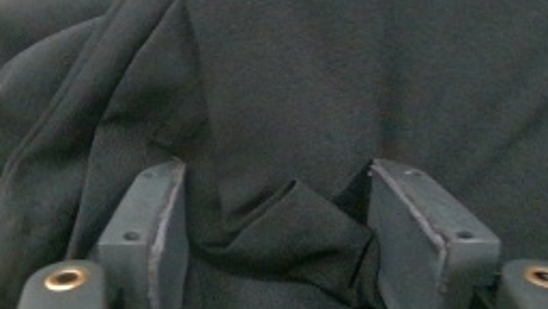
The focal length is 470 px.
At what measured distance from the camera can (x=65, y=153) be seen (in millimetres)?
104

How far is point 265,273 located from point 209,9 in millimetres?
61

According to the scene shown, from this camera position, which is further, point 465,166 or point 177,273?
point 465,166

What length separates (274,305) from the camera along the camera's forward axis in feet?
0.326

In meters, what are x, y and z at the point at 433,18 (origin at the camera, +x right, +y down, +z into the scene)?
(0.040, -0.034, 0.122)

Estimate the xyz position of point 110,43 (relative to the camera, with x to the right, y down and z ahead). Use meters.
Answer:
(-0.038, -0.025, 0.105)

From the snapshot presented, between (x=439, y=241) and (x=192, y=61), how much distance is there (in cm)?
6.5

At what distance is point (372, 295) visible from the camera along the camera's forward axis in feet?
0.324

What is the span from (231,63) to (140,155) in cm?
3.0

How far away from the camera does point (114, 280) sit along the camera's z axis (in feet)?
0.234

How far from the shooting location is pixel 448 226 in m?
0.077

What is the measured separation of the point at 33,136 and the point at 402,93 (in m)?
0.088

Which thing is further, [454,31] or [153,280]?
[454,31]

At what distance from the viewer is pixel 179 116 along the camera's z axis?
10.8 cm

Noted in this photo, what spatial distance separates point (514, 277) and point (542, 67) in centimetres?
7.6

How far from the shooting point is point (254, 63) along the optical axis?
106 millimetres

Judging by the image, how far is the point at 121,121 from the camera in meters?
0.105

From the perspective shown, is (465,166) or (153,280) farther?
(465,166)

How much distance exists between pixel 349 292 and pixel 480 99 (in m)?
0.059

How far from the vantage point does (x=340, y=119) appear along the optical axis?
11.1cm

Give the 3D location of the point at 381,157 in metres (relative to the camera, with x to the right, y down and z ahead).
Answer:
(0.026, 0.001, 0.115)
